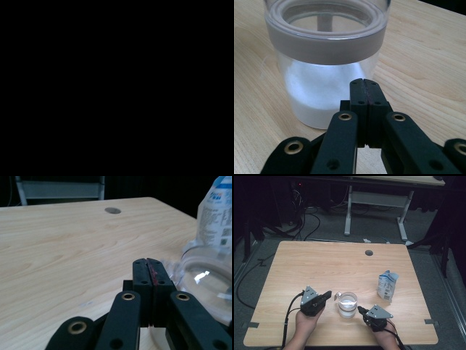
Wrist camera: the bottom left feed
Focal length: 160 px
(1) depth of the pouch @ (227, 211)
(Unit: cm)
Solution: Approx. 23.2 centimeters.
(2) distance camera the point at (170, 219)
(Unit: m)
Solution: Approx. 0.488 meters.
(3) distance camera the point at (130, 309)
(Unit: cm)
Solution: Approx. 6.2 centimeters.
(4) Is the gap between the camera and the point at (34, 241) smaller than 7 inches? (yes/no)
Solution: No.
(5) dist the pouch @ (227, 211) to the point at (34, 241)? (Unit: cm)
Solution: Approx. 34.0 centimeters.
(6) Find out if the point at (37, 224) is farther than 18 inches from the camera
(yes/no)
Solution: No.
